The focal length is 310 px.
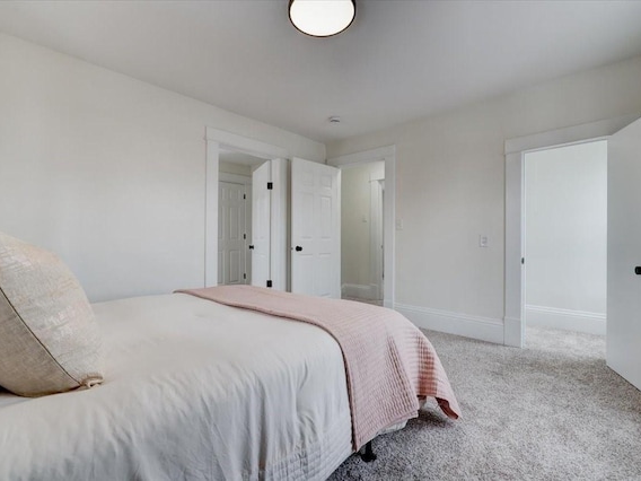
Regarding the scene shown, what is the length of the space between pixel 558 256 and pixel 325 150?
337cm

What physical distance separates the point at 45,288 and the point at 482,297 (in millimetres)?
3439

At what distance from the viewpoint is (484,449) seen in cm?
153

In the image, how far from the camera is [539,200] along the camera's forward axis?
12.9 feet

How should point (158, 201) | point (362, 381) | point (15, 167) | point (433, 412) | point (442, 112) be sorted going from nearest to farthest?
point (362, 381) → point (433, 412) → point (15, 167) → point (158, 201) → point (442, 112)

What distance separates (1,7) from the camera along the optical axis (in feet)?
6.41

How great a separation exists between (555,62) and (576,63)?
18cm

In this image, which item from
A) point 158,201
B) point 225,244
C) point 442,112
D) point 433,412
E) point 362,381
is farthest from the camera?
point 225,244

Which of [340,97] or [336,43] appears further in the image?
[340,97]

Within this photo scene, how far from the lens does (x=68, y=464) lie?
2.09ft

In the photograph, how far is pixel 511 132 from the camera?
3.06m

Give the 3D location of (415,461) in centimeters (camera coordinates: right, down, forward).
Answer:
(44, 103, 145)

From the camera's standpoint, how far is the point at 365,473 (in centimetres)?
137

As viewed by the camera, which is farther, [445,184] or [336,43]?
[445,184]

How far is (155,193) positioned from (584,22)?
3547 millimetres

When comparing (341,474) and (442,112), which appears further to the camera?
(442,112)

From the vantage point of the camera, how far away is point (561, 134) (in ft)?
9.06

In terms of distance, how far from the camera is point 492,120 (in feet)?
10.4

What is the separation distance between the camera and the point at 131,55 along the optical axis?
2.46 m

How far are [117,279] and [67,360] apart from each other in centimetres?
219

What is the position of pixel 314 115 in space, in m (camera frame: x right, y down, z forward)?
(-0.07, -1.45, 3.63)

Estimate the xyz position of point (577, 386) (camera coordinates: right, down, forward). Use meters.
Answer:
(1.82, 1.03, 2.20)

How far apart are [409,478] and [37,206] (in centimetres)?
297
